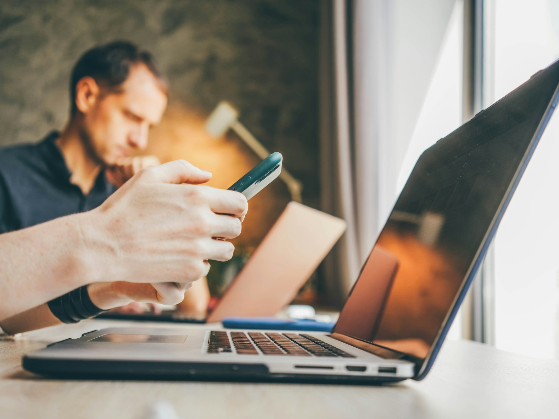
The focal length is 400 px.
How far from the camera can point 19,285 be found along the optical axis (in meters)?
0.33

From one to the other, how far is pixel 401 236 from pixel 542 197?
67cm

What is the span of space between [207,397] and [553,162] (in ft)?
3.28

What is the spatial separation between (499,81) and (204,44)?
144 centimetres

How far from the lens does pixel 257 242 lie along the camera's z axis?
6.38ft

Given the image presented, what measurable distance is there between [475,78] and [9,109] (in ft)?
7.05

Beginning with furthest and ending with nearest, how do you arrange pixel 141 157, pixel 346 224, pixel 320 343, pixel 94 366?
pixel 141 157 → pixel 346 224 → pixel 320 343 → pixel 94 366

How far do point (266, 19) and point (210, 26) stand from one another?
0.96ft

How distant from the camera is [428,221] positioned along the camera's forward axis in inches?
18.1

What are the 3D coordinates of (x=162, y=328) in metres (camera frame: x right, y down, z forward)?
(-0.18, 0.18, 0.59)

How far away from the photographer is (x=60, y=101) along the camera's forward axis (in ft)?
6.59

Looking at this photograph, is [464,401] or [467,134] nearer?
[464,401]

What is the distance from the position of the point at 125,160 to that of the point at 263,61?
2.91 ft

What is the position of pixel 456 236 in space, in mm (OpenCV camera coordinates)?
(164, 25, 372)

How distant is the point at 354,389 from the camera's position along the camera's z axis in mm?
323

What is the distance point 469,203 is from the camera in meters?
0.38

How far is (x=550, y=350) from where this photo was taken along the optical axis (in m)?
0.98

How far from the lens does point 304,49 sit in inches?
81.1

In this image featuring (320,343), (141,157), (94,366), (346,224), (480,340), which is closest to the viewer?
(94,366)

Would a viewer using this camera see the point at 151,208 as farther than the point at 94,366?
Yes

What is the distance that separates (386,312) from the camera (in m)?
0.45

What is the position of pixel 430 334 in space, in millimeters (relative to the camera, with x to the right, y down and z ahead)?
(125, 105, 333)
